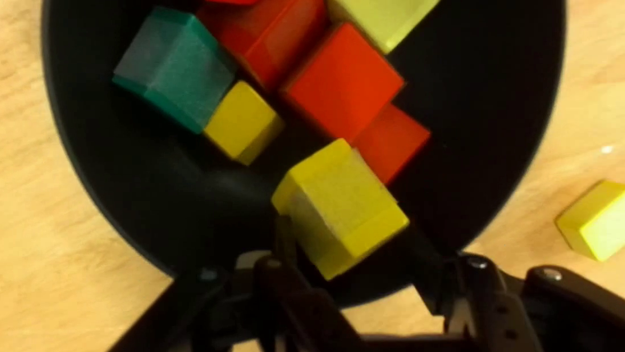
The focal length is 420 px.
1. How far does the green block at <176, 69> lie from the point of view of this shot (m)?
0.154 meters or so.
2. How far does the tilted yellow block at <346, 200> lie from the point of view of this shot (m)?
0.145 meters or so.
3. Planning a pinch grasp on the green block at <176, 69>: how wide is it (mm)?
That'd be about 39 millimeters.
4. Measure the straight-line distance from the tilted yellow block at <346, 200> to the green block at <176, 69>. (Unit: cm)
My estimate is 7.9 centimeters.
